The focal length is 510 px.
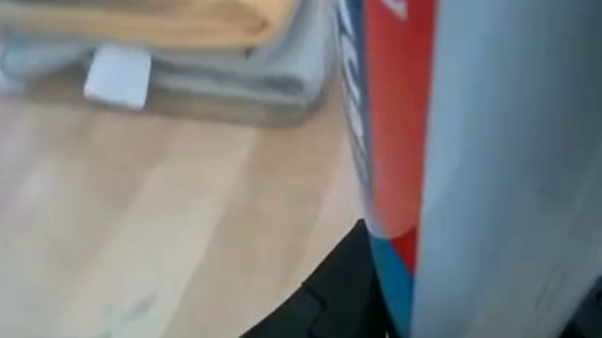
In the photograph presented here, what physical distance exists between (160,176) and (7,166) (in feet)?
0.28

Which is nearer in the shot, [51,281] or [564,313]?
[564,313]

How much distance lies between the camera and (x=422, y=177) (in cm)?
5.6

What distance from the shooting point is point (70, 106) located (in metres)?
0.32

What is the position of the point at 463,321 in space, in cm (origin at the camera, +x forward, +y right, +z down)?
(6.4, 2.1, 2.0)

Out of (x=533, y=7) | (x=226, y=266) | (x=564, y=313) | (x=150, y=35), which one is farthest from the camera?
(x=150, y=35)

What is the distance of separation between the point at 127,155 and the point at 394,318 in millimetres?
247

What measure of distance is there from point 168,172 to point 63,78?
94 mm

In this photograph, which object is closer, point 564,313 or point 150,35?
point 564,313

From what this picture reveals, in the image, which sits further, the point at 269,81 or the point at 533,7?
the point at 269,81

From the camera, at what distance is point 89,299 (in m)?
0.25

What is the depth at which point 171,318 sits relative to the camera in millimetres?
235

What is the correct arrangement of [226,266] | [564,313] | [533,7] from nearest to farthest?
[533,7]
[564,313]
[226,266]

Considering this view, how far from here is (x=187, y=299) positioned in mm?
240

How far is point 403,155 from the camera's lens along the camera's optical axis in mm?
57

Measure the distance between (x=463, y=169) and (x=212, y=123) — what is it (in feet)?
0.86

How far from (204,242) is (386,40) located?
0.715ft

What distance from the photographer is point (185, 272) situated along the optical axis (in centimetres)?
24.8

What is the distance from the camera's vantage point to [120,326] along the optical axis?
0.777 feet

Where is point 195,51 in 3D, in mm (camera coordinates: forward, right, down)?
(280, -55, -62)

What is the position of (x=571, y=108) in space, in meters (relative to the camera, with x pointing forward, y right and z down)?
(0.040, 0.023, -0.005)

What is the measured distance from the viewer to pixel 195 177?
28.1 cm

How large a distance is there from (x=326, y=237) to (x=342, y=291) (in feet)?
0.58
